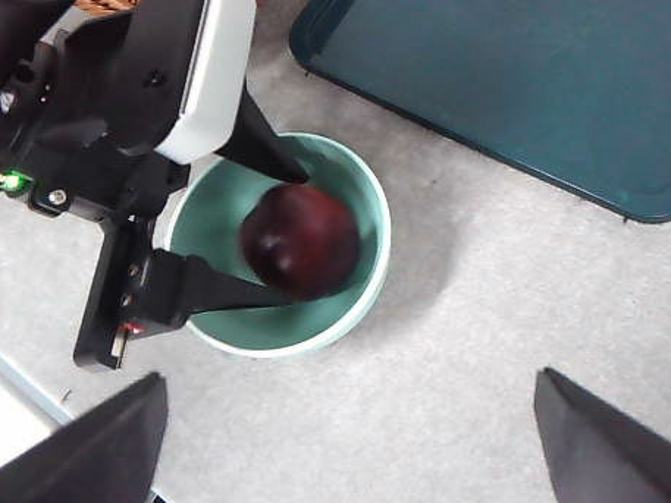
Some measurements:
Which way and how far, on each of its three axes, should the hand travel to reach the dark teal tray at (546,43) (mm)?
right by 115, up by 35, forward by 300

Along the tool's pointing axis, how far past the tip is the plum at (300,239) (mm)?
194

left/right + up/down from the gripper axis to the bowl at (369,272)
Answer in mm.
right by 9, down by 72

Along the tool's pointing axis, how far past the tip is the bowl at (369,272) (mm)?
210

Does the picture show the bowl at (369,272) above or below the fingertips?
above

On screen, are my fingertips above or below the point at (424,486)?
above

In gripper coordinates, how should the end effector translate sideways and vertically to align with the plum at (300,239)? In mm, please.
left by 25, down by 47

